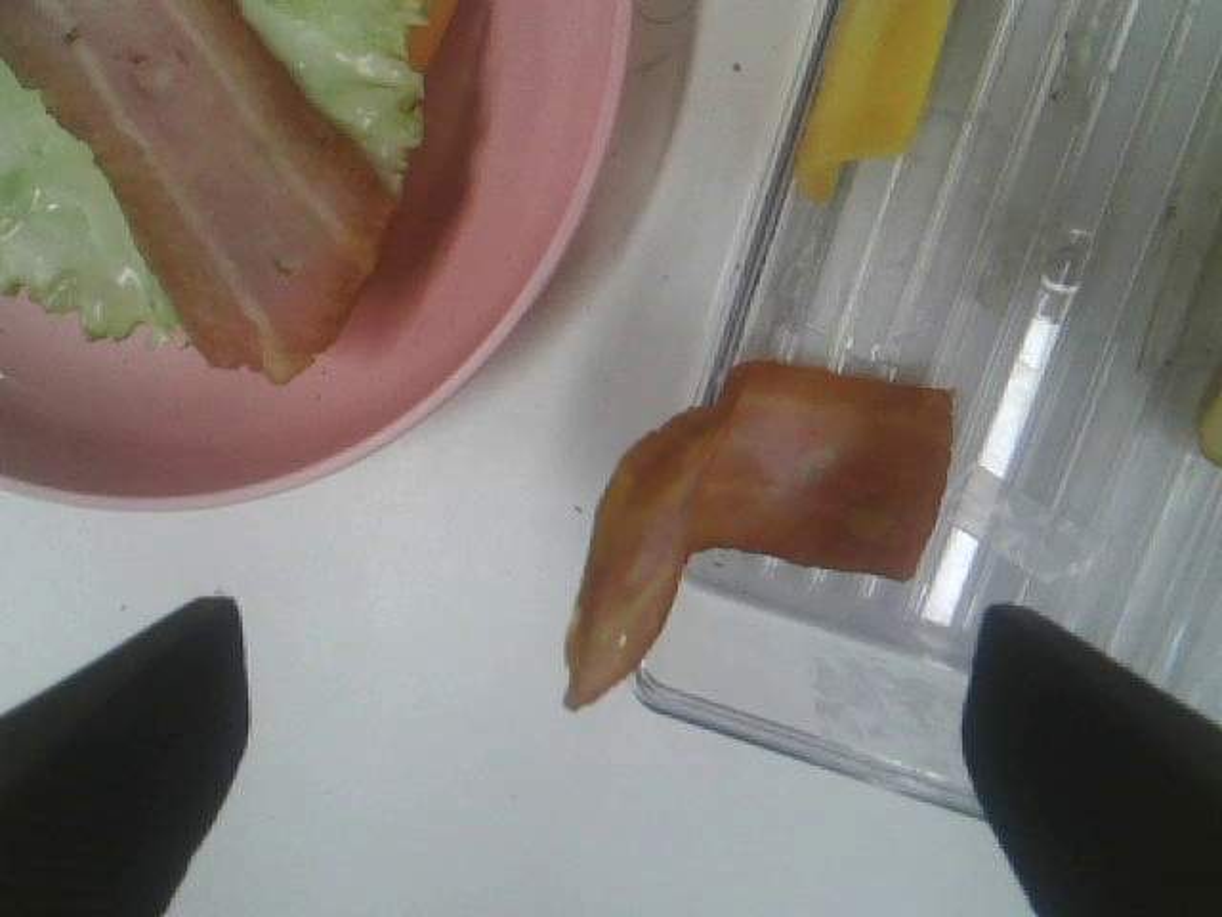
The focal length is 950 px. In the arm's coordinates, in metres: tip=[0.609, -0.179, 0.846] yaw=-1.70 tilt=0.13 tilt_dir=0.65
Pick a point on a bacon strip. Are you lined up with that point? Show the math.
Bacon strip: pixel (256, 209)
Going straight down, the gripper lands at: (622, 597)
Offset right in the image ≈ -0.074 m
Offset up in the image ≈ 0.052 m
Image right, in the arm's axes = (cos(yaw), sin(yaw)) = (cos(-1.70), sin(-1.70)) = (-0.129, -0.992)
Image up, in the arm's axes = (-sin(yaw), cos(yaw)) = (0.992, -0.129)
Move = offset right × image right + offset up × image up = -0.074 × (-0.129, -0.992) + 0.052 × (0.992, -0.129) = (0.061, 0.067) m
New position = tip + move = (0.609, -0.179) + (0.061, 0.067) = (0.670, -0.112) m
Length of the move = √(0.061² + 0.067²) = 0.091 m
Lined up (within 0.02 m)? 0.091 ≥ 0.02, so no
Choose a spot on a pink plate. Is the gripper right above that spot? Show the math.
Pink plate: pixel (107, 425)
Going straight down, the gripper lands at: (622, 597)
Offset right in the image ≈ -0.118 m
Offset up in the image ≈ 0.004 m
Image right, in the arm's axes = (cos(yaw), sin(yaw)) = (cos(-1.70), sin(-1.70)) = (-0.129, -0.992)
Image up, in the arm's axes = (-sin(yaw), cos(yaw)) = (0.992, -0.129)
Move = offset right × image right + offset up × image up = -0.118 × (-0.129, -0.992) + 0.004 × (0.992, -0.129) = (0.019, 0.117) m
New position = tip + move = (0.609, -0.179) + (0.019, 0.117) = (0.628, -0.062) m
Length of the move = √(0.019² + 0.117²) = 0.119 m
Lined up (within 0.02 m)? 0.119 ≥ 0.02, so no
